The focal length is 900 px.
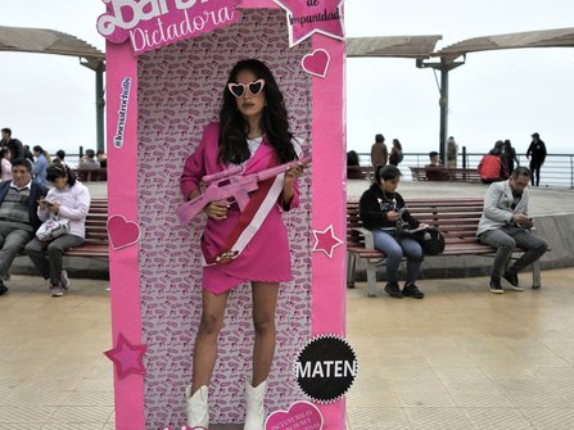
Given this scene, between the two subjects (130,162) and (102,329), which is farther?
(102,329)

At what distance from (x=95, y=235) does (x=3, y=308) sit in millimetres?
1665

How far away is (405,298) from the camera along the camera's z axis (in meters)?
8.90

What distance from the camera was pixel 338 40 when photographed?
3881 mm

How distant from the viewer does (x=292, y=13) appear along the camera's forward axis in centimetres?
383

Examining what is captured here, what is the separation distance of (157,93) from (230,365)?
139 centimetres

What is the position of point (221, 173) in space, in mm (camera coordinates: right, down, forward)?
(-289, -181, 3978)

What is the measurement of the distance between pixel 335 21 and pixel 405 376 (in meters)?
2.96

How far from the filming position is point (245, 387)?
430 centimetres

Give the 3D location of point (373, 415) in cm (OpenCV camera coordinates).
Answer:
(50, 116, 518)

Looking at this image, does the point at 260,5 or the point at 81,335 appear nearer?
the point at 260,5

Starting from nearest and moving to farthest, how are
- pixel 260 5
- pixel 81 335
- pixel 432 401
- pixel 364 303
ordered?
1. pixel 260 5
2. pixel 432 401
3. pixel 81 335
4. pixel 364 303

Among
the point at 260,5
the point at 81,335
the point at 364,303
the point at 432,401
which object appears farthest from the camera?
the point at 364,303

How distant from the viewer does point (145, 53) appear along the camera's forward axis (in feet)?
13.9

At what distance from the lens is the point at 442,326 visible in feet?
25.0

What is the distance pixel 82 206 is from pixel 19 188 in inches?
29.0

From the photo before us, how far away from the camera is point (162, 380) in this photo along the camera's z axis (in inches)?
174

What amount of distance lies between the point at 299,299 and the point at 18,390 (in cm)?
234

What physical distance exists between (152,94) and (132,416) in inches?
59.3

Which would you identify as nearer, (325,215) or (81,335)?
(325,215)

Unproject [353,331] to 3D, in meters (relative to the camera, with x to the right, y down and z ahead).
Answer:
(0.55, 0.97, 7.41)

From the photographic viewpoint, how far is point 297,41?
12.7 feet

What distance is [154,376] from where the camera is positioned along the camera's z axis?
4.41 m
